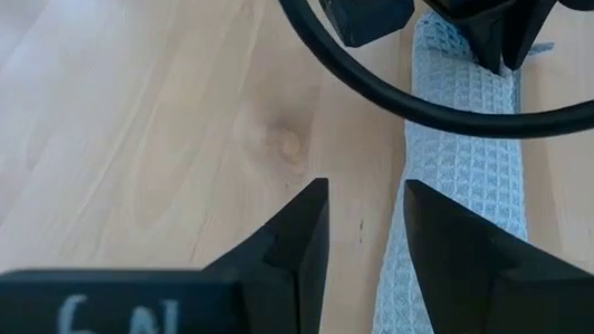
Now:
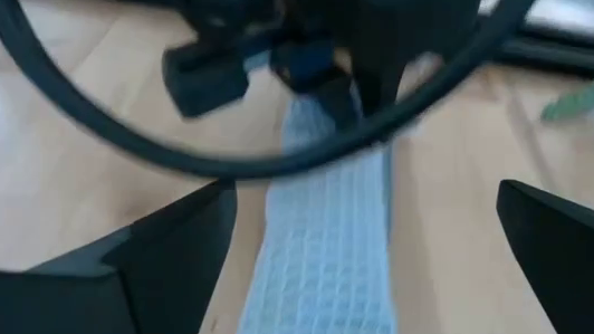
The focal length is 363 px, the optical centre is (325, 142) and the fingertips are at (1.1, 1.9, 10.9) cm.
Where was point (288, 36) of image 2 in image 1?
out of view
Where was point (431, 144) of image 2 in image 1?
[562, 69]
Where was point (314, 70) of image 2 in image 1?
out of view
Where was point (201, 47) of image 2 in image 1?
out of view
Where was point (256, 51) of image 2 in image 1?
out of view
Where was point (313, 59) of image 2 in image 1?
out of view
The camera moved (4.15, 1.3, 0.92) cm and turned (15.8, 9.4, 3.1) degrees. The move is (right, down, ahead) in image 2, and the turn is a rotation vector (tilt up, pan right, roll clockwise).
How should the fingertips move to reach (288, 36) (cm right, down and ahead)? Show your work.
Same point in image 1: out of view, so can't triangulate
Estimated depth: about 17.1 cm
Right of the camera = (x - centre x) * depth / focal length = (288 - 325) * 17.1 / 363 = -1.7 cm
Down from the camera = (y - centre y) * depth / focal length = (36 - 142) * 17.1 / 363 = -5.0 cm
Offset = (right, down, depth) - fingertips = (-1.7, -5.0, 17.1) - (1.1, 1.9, 10.9) = (-2.8, -6.9, 6.2) cm
Between the fingers? no
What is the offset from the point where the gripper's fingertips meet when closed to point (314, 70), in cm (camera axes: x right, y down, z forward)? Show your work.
Same point in image 1: out of view, so can't triangulate
Estimated depth: about 18.1 cm
Right of the camera = (x - centre x) * depth / focal length = (314 - 325) * 18.1 / 363 = -0.5 cm
Down from the camera = (y - centre y) * depth / focal length = (70 - 142) * 18.1 / 363 = -3.6 cm
Offset = (right, down, depth) - fingertips = (-0.5, -3.6, 18.1) - (1.1, 1.9, 10.9) = (-1.6, -5.5, 7.2) cm
Between the fingers? no
